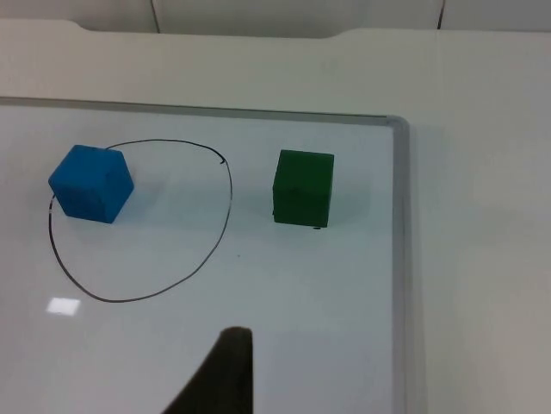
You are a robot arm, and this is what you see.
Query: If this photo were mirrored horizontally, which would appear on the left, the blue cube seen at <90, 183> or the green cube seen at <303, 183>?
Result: The green cube
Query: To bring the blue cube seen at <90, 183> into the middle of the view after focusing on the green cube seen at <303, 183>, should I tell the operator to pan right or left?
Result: Left
